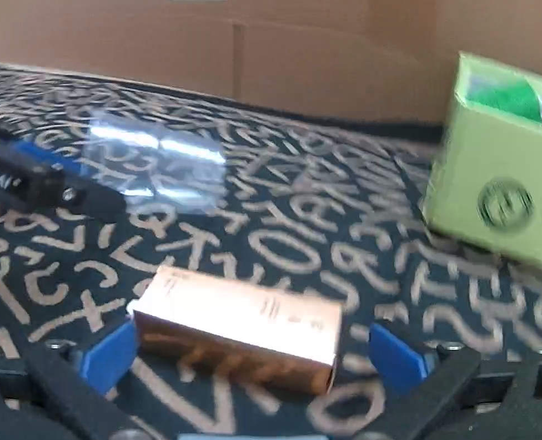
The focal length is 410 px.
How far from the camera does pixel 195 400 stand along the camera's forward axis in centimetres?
15.0

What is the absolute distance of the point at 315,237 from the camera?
0.810 feet

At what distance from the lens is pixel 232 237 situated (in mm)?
240

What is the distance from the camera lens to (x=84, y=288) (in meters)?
0.193

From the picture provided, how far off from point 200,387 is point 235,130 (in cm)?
26.9

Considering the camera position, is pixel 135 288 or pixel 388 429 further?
pixel 135 288

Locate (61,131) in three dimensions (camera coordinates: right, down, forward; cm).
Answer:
(-20.2, -8.7, 35.7)

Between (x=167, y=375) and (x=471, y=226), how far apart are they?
0.199 meters

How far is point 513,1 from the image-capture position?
25.8 cm

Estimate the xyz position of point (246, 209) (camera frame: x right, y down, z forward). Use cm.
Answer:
(-1.6, -0.7, 26.6)

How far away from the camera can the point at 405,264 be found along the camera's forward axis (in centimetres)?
23.0

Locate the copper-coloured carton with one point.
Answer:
(245, 329)

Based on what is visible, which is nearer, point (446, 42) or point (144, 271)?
point (144, 271)

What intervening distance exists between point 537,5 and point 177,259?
1.097ft

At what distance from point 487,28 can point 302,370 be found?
30.4 cm

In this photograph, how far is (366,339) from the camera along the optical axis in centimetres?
18.2

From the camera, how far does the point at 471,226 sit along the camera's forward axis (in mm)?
241

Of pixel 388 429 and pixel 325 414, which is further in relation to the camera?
pixel 325 414
